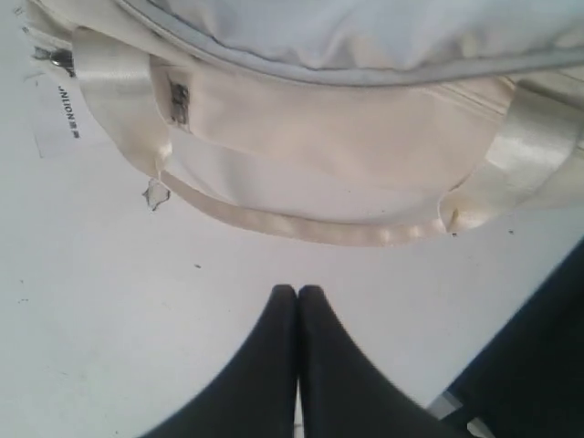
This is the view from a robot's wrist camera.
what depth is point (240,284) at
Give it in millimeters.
368 mm from the camera.

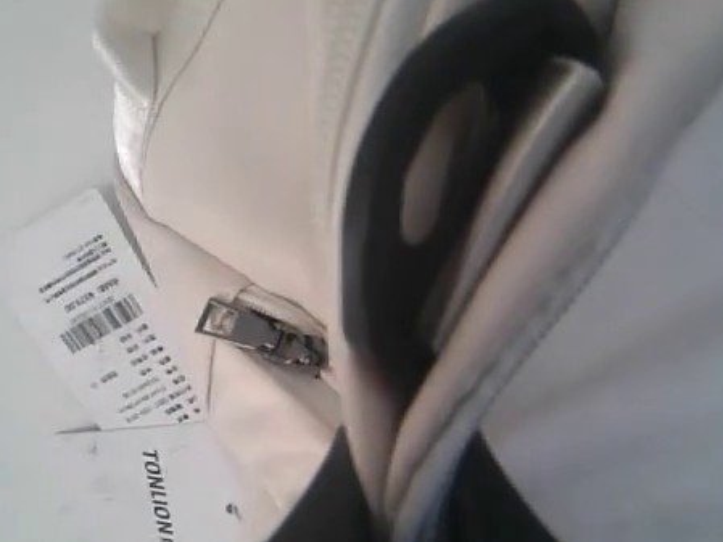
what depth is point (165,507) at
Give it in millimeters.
305 mm from the camera.

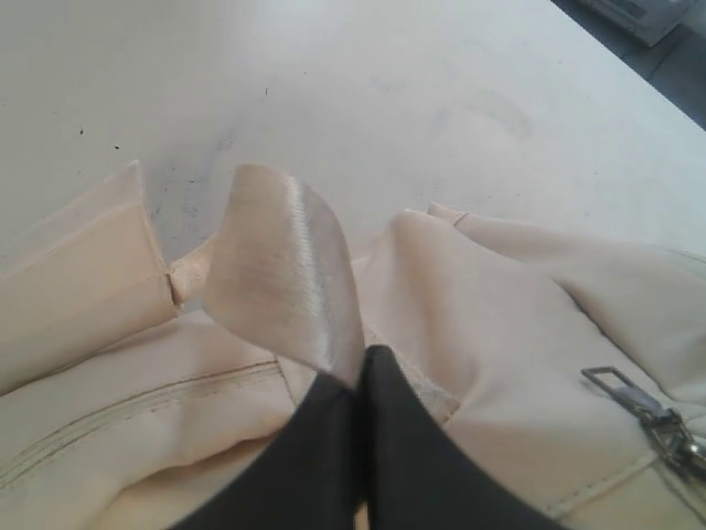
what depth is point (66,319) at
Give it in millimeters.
269 mm from the camera.

